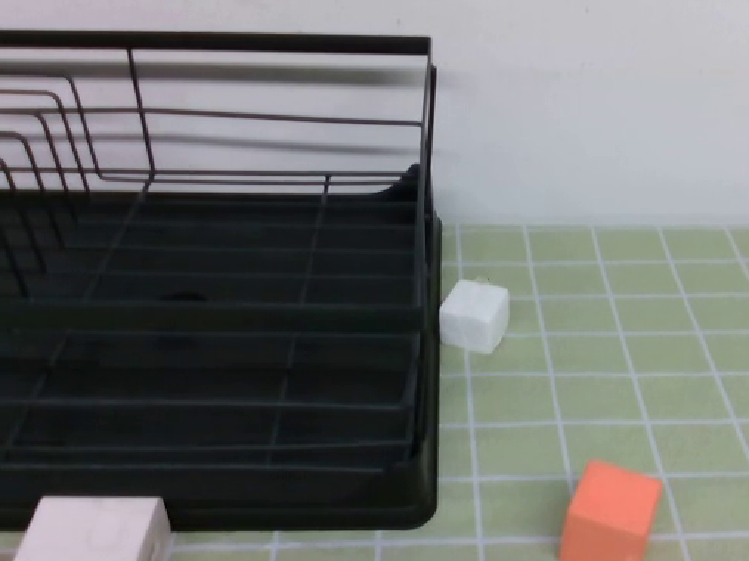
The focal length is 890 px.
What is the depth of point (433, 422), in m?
0.46
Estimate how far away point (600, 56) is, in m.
0.59
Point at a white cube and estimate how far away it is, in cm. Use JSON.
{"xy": [474, 315], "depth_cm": 51.5}
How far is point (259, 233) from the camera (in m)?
0.57
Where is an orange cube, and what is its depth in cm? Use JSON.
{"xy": [610, 517], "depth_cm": 38.5}
